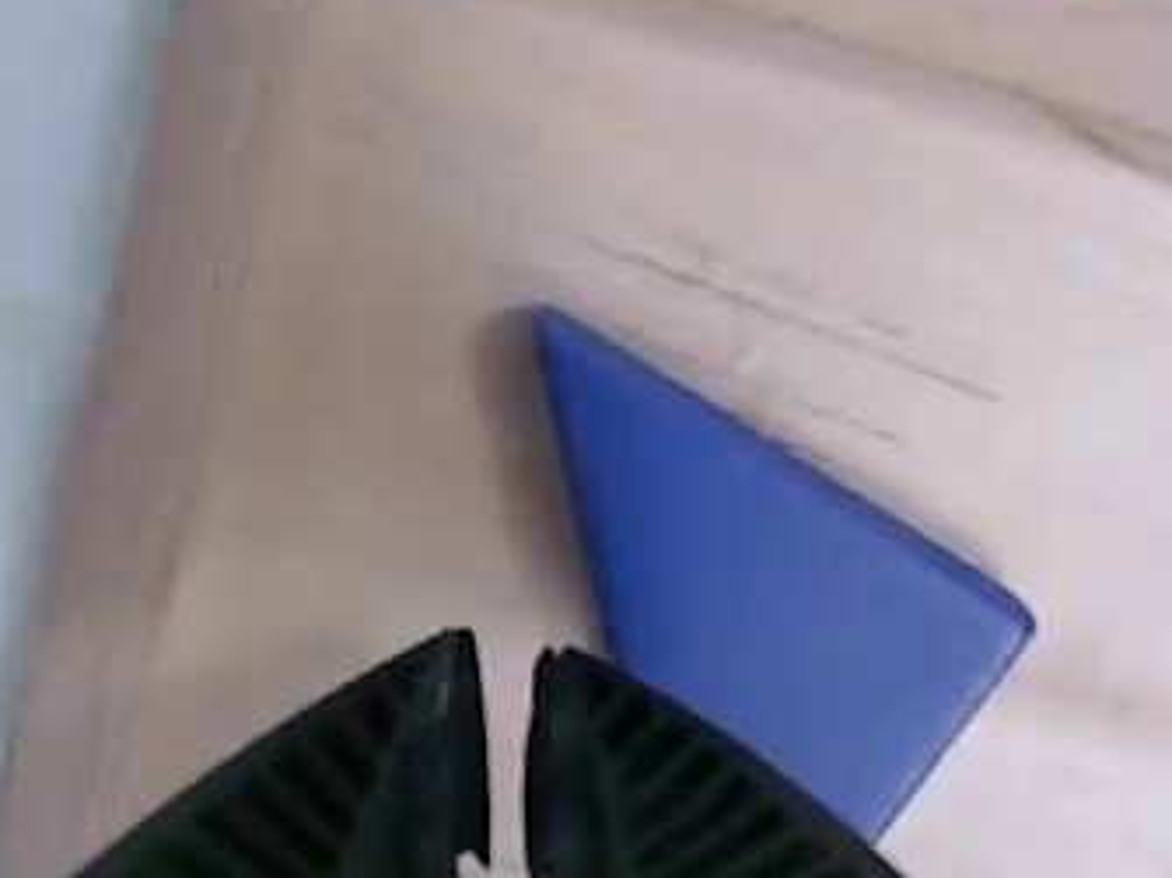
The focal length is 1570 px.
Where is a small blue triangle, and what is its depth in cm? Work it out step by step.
Pixel: (760, 596)
Edge pixels: (561, 449), (961, 730)
Size in the image = √((961 - 561)² + (730 - 449)²) = 489 px
Physical size ≈ 4.2 cm
Depth = focal length × physical size / size in the image = 1570 × 4.2 / 489 = 13.5 cm
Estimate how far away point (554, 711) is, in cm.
11.9
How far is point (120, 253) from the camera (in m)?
0.13
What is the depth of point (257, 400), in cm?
13.3
